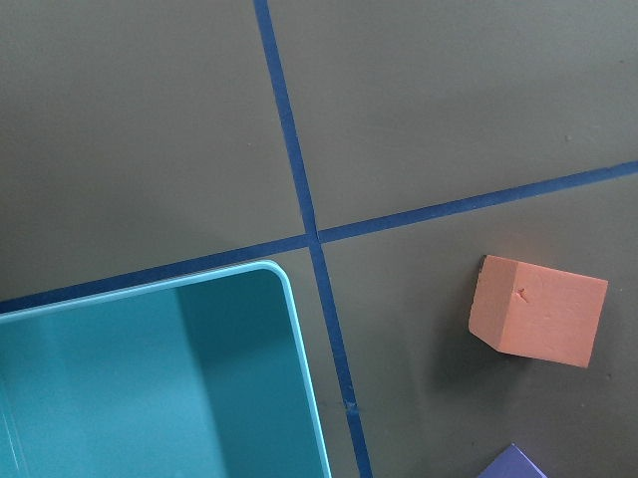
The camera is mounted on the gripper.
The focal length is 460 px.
true distance pixel (341, 248) to pixel (205, 60) (cm):
17.0
estimated depth of pixel (464, 460) (cm):
36.8
camera depth of pixel (205, 60) (cm):
33.7
pixel (350, 188) depth estimate (cm):
34.9
